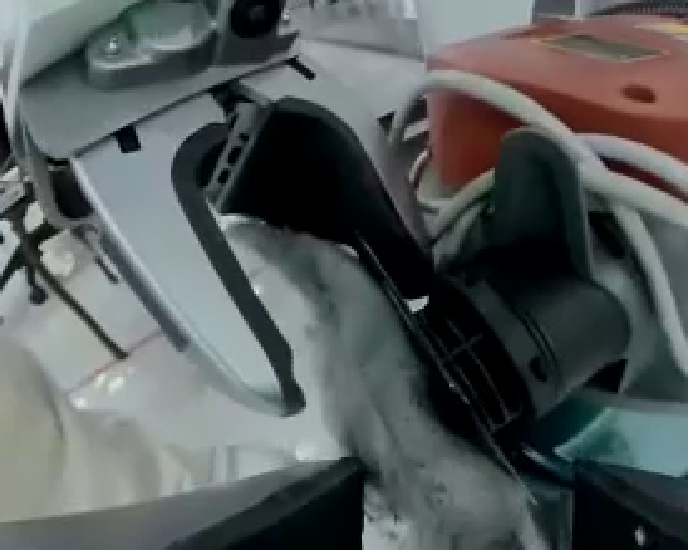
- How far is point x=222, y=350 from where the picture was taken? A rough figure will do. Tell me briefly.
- Close to 11 cm.
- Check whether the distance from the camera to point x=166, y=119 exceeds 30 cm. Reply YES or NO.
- NO
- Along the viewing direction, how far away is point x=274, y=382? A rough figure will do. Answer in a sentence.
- The camera is 11 cm from point x=274, y=382.
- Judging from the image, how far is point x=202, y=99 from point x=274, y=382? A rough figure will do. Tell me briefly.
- Roughly 9 cm in a straight line.
